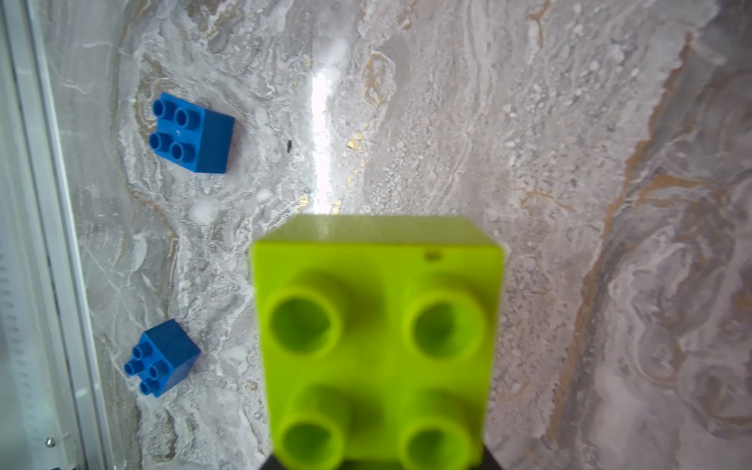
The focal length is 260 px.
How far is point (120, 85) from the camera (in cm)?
17.4
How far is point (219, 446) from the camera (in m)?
0.194
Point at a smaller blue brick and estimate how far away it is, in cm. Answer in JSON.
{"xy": [191, 138], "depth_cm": 13.8}
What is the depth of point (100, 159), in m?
0.190
